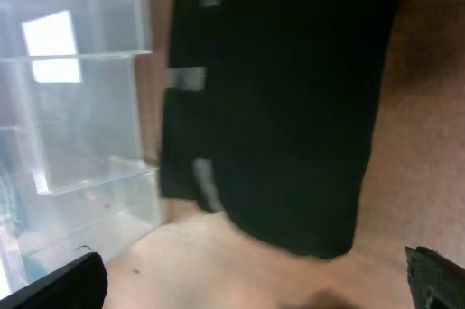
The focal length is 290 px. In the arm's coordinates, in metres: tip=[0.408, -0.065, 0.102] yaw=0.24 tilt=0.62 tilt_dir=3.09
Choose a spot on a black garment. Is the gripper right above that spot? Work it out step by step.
Black garment: at (278, 122)
Going straight down, the gripper lands at: (320, 201)
Gap right in the image ~ -0.021 m
Gap up in the image ~ 0.039 m
Image right, in the arm's axes = (cos(yaw), sin(yaw)) = (cos(0.24), sin(0.24)) = (0.971, 0.238)
Image up, in the arm's axes = (-sin(yaw), cos(yaw)) = (-0.238, 0.971)
Move = gap right * image right + gap up * image up = -0.021 * (0.971, 0.238) + 0.039 * (-0.238, 0.971) = (-0.030, 0.033) m
Target = tip + move = (0.408, -0.065) + (-0.030, 0.033) = (0.378, -0.032) m
Distance to move = sqrt((-0.030)**2 + 0.033**2) = 0.045 m
Lined up (within 0.02 m)? 0.045 >= 0.02, so no
